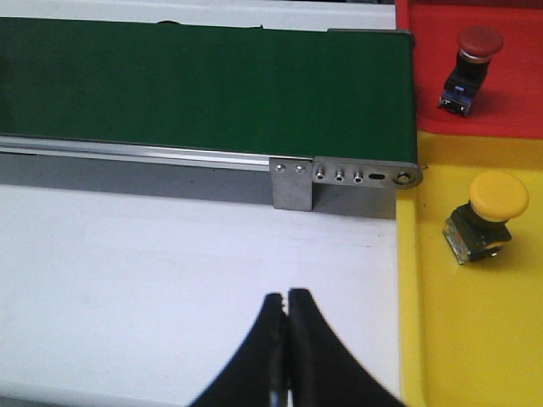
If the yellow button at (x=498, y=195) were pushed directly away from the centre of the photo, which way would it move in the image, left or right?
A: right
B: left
A
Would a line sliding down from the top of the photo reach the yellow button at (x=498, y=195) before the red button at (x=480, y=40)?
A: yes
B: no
B
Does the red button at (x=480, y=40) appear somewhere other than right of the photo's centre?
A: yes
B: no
B
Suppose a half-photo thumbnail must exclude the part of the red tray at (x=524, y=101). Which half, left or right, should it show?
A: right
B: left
B
